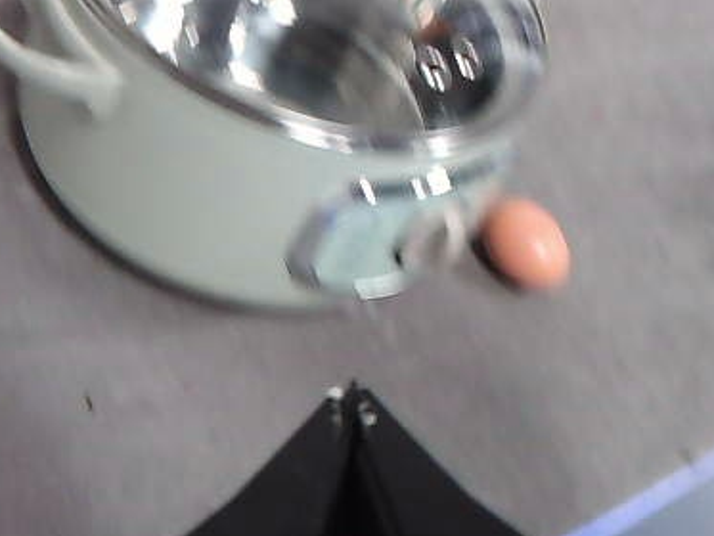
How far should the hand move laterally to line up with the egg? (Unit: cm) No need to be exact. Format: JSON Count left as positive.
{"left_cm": -10}
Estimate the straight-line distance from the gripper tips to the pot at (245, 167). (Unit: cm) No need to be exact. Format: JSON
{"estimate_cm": 22}
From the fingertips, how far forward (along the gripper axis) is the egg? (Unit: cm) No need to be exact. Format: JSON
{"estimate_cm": 36}
